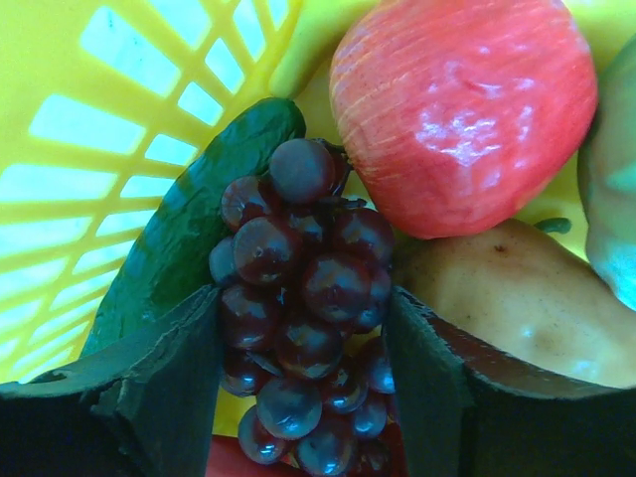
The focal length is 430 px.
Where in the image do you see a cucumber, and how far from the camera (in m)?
[193, 229], 0.148 m

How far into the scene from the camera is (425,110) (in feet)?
0.36

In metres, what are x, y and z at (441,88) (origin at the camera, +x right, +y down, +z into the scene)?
(0.031, -0.037, 0.108)

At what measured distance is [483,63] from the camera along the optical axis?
10.6 centimetres

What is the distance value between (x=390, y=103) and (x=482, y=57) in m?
0.02

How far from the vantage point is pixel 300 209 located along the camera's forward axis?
12.7cm

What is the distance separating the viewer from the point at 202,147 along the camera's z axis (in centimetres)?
15.7

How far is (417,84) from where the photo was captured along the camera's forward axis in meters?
0.11

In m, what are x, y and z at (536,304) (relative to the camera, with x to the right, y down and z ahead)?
(0.065, 0.020, 0.129)

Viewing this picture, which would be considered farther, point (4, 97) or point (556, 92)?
point (556, 92)

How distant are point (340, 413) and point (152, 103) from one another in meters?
0.10

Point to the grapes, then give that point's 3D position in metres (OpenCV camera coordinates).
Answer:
(306, 288), at (-0.003, 0.014, 0.116)

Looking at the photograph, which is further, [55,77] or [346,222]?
[346,222]

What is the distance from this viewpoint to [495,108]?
107 mm

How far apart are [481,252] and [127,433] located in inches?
4.53

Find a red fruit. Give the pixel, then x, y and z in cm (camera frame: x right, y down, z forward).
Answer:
[460, 109], at (3.5, -3.2, 10.8)

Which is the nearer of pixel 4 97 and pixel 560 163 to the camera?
pixel 4 97

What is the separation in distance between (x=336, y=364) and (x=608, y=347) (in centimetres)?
7.9

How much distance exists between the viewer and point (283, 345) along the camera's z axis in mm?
119

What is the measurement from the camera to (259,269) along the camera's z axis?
0.12 m
